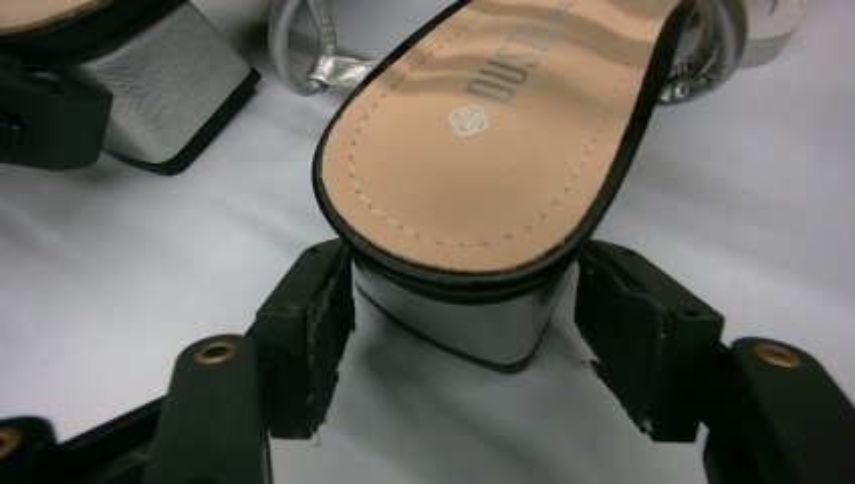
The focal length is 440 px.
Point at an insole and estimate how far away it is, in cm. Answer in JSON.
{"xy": [472, 142], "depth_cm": 8.3}
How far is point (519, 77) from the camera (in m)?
0.091
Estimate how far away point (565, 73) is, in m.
0.090
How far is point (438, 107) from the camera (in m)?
0.089
